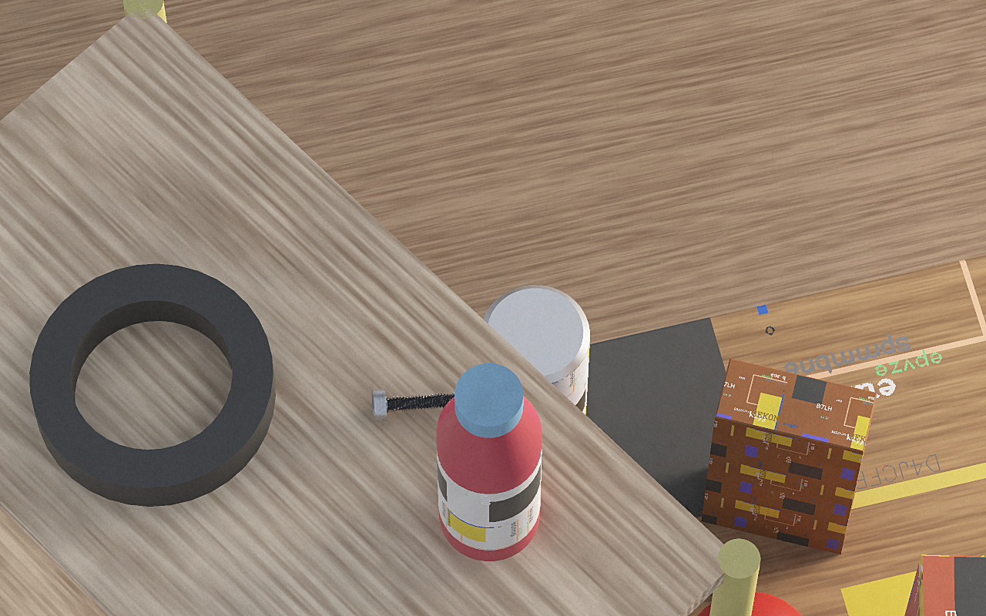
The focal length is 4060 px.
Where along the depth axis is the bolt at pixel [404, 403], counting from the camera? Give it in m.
1.91
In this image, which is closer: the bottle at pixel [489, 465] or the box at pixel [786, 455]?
bottle
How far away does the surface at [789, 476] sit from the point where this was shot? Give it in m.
2.42
